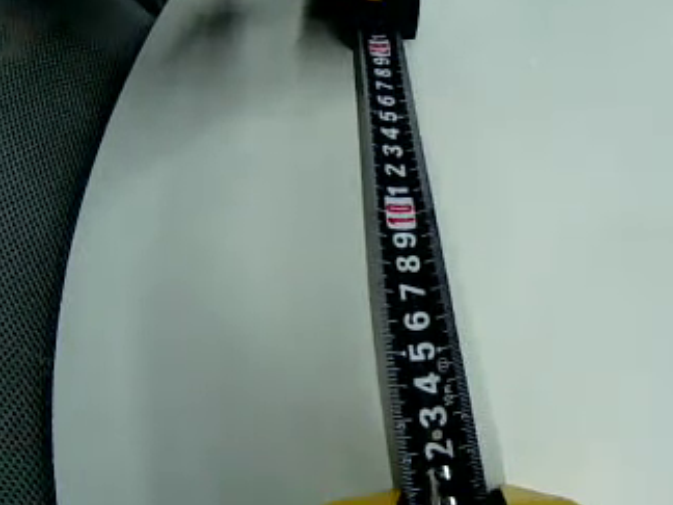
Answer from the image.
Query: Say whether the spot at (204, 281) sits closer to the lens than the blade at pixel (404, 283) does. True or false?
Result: False.
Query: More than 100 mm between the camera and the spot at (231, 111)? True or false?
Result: True.
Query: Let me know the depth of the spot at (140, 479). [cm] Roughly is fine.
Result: It's 14 cm away.
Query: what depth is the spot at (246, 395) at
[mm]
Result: It's 146 mm away.
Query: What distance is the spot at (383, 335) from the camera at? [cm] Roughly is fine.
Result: It's roughly 13 cm from the lens.
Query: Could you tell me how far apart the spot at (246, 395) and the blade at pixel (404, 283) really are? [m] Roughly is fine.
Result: Estimated: 0.07 m.
